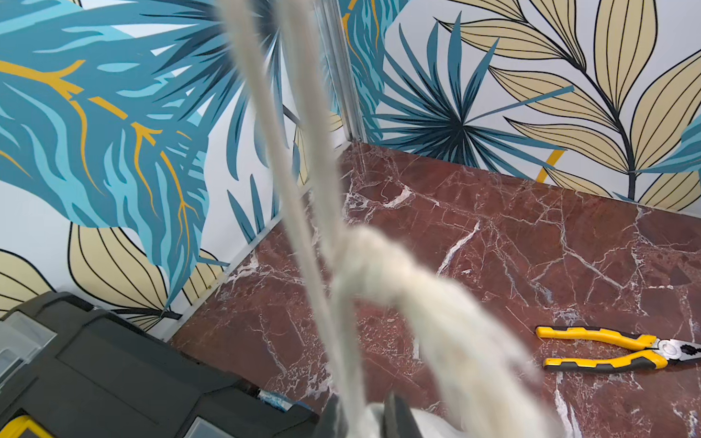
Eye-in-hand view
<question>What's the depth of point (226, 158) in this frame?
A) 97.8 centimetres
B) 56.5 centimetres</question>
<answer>B</answer>
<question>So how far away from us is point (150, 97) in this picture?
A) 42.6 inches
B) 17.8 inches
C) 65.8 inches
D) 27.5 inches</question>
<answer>B</answer>
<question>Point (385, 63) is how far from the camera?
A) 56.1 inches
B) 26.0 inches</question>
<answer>B</answer>
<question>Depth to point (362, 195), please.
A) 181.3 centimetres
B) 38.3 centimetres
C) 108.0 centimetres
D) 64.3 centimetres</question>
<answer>D</answer>
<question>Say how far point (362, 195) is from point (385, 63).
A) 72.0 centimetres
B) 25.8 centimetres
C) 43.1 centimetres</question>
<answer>B</answer>
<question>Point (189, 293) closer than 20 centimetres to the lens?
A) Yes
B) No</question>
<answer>B</answer>
